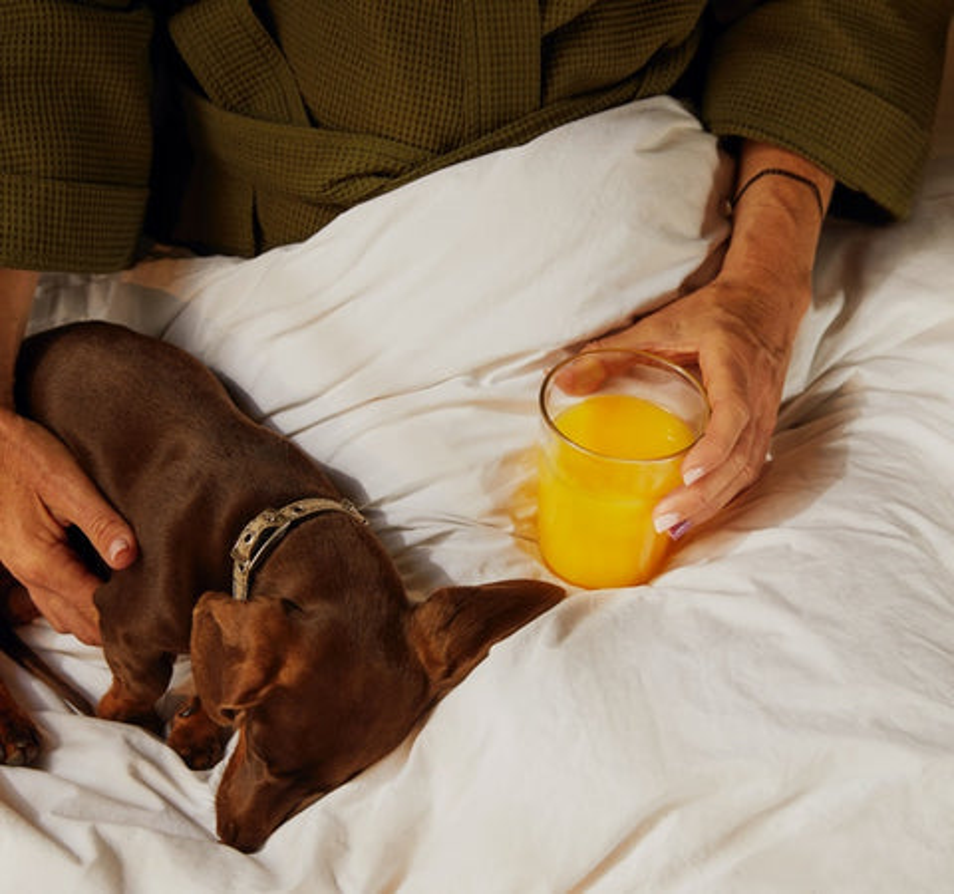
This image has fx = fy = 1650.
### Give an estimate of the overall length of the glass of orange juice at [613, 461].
Roughly 11.0 cm.

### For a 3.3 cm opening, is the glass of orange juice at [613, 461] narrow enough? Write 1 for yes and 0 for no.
0

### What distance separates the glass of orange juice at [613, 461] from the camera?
Depth: 71.8 cm.

